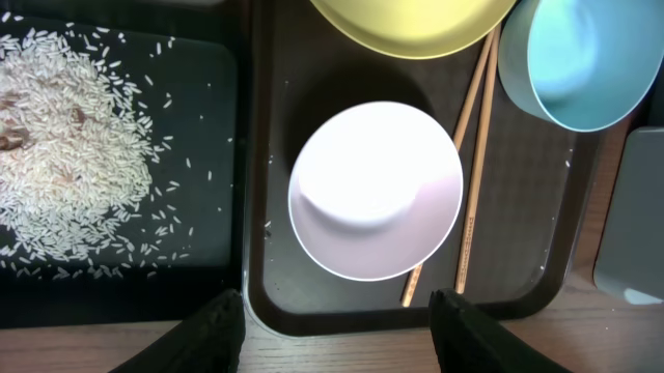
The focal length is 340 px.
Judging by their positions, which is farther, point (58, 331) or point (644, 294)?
point (644, 294)

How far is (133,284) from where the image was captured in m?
0.24

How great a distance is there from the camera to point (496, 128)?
0.918ft

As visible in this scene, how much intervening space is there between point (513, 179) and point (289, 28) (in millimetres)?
224

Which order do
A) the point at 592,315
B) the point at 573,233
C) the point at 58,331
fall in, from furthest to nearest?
the point at 592,315 → the point at 573,233 → the point at 58,331

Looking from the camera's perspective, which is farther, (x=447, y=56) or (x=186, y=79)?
(x=447, y=56)

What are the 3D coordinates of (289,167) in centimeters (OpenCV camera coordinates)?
(-3.3, -1.5, 24.7)

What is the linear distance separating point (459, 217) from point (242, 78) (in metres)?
0.21

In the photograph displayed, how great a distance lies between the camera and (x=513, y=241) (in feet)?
1.02

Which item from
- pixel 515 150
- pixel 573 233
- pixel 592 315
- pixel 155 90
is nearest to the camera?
pixel 155 90

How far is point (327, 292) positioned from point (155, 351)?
0.23 m

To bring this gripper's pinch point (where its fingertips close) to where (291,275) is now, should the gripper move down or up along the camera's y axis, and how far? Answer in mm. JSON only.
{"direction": "down", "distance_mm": 36}

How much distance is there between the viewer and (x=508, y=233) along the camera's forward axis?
30.9cm

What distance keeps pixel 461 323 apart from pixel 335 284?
0.708 feet

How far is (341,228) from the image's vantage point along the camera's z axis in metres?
0.26

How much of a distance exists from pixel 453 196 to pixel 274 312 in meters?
0.17

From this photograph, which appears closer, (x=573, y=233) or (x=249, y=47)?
(x=249, y=47)

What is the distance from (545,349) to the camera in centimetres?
36.0

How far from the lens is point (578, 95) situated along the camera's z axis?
0.902 feet

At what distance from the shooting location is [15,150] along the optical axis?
7.80 inches

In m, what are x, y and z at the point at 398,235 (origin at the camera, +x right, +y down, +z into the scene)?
(0.050, 0.038, 0.262)

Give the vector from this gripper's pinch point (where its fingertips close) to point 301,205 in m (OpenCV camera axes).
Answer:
(-0.023, -0.021, 0.145)

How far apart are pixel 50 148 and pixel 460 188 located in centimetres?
26.1

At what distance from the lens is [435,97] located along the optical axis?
0.856 feet

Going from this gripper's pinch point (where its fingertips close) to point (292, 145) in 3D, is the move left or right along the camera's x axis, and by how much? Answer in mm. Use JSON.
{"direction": "left", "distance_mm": 30}

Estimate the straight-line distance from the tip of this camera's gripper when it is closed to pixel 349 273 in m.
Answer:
0.14

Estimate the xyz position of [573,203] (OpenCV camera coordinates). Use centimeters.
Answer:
(22.1, 1.5, 31.0)
